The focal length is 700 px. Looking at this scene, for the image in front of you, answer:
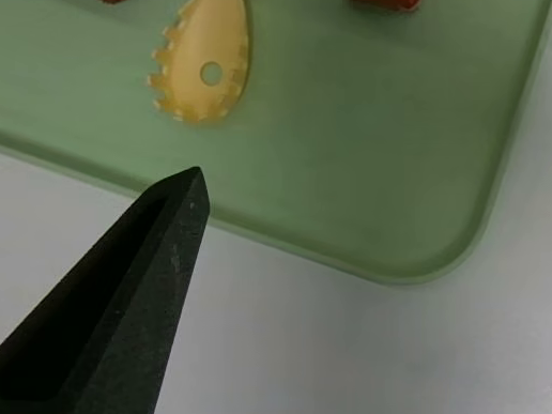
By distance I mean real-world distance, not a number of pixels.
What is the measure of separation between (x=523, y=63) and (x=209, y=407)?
19.5cm

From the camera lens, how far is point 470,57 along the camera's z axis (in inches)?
10.79

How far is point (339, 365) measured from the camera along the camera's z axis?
288mm

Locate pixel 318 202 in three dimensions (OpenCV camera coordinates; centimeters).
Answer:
(1.8, -0.2, 29.2)

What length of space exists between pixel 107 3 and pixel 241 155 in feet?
0.273

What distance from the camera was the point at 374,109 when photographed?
286 mm

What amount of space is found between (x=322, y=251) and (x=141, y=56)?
117 millimetres

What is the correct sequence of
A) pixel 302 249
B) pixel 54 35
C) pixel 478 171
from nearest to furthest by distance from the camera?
pixel 478 171
pixel 302 249
pixel 54 35

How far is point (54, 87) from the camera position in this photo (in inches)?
13.01

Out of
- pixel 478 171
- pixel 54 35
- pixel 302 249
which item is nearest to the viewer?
pixel 478 171

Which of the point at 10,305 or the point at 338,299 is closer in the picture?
the point at 338,299

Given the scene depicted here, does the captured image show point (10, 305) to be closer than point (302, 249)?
No

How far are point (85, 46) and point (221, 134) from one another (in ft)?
0.244

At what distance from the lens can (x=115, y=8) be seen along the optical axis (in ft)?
1.057

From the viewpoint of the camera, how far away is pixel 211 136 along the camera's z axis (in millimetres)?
307

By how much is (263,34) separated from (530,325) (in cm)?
16.4

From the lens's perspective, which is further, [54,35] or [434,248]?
[54,35]

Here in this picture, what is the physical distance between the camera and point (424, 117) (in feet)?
0.917

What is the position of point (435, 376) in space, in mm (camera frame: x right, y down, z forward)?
(65, 69, 275)

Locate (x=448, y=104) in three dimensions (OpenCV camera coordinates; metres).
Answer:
(0.070, -0.042, 0.276)

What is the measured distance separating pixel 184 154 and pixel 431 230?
11.1 cm

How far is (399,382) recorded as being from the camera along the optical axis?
28.0 cm

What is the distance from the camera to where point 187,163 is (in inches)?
12.18
